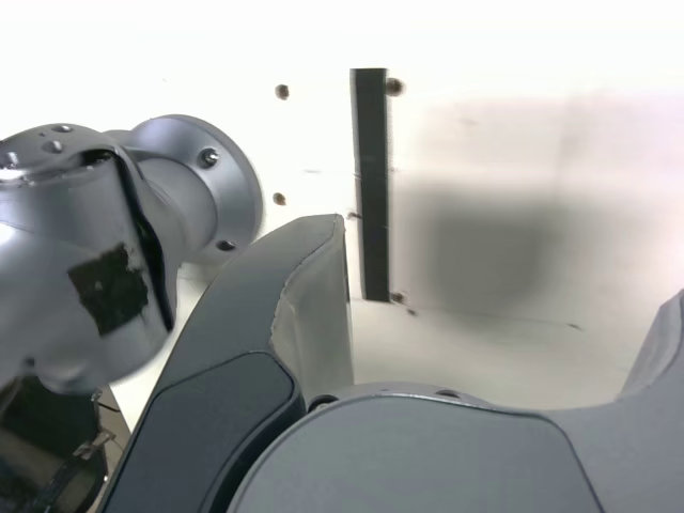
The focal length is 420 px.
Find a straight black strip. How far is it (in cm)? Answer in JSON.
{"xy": [369, 100], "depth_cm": 22.7}
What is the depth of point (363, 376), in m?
0.331
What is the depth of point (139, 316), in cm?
20.0
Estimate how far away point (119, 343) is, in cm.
19.5
